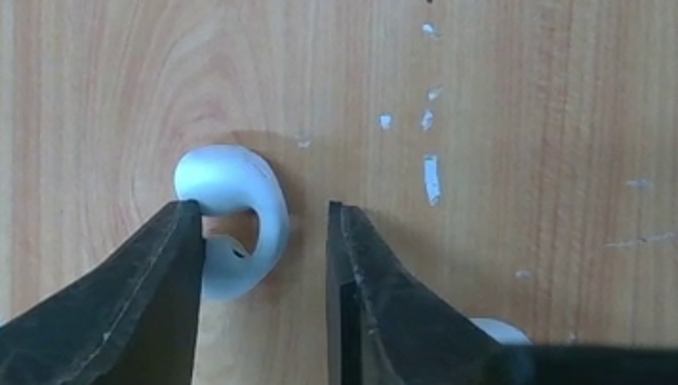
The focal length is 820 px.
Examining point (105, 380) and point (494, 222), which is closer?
point (105, 380)

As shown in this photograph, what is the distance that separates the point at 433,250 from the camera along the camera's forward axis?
152 millimetres

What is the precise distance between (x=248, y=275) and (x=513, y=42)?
6.4 centimetres

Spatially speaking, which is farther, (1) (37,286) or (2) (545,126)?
(1) (37,286)

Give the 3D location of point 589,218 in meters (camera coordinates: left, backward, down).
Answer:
(-0.043, -0.146, 0.004)

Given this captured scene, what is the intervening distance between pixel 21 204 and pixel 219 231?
0.045 metres

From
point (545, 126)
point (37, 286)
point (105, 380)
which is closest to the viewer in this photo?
point (105, 380)

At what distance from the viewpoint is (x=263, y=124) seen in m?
0.154

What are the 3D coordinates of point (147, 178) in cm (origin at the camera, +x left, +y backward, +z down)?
(3.8, -16.1, -0.3)

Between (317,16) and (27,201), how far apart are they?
7.3cm

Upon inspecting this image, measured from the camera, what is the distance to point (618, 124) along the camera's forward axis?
14.2 cm

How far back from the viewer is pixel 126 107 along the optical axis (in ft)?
0.523

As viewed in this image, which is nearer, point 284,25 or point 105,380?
point 105,380

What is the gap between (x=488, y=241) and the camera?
15.0 centimetres

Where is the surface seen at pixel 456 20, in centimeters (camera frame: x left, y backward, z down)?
(-2.0, -14.4, -3.1)

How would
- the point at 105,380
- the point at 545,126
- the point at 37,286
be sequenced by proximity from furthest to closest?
the point at 37,286
the point at 545,126
the point at 105,380

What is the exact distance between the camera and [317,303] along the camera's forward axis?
159 millimetres

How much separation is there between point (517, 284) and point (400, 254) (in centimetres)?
2.1

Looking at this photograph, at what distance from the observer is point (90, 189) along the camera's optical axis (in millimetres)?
164

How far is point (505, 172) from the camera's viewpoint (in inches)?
5.79

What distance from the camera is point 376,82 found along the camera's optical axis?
0.488 feet

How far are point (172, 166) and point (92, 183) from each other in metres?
0.018
